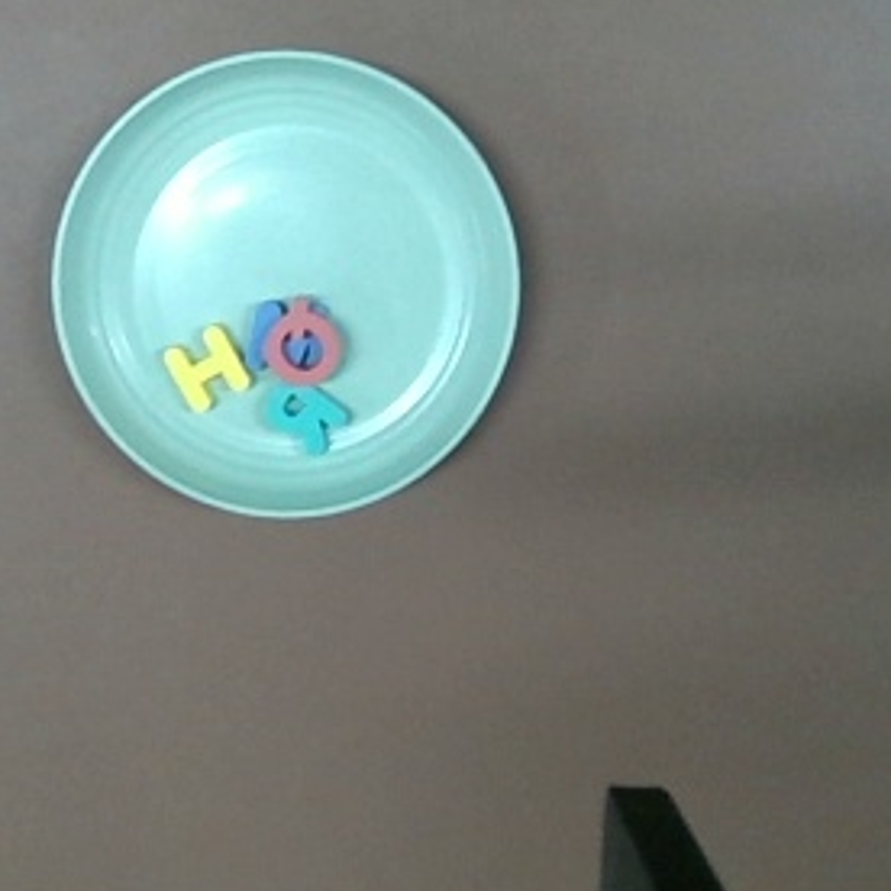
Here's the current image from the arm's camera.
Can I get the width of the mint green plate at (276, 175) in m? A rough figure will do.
0.20
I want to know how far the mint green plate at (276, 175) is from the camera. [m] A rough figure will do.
0.55
